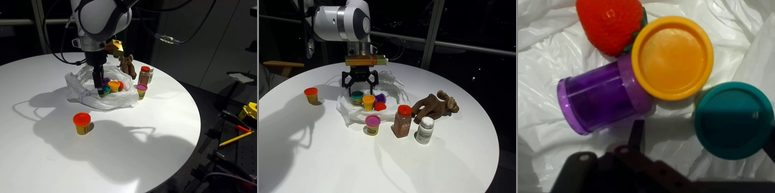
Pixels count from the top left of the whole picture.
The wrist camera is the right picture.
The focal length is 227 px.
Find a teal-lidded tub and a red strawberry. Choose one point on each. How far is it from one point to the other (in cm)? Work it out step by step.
Teal-lidded tub: pixel (734, 120), depth ≈ 15.1 cm
Red strawberry: pixel (609, 21), depth ≈ 15.1 cm
Gap in the image plane ≈ 10.6 cm
Depth gap = 15.1 − 15.1 = 0.0 cm
Straight-line distance = √(gap in the image plane² + depth gap²) = √(10.6² + 0.0²) = 10.6 cm
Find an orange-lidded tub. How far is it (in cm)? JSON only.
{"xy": [672, 58], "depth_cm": 14.5}
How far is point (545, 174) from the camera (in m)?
0.202
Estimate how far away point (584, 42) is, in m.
0.189
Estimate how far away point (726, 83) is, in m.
0.149
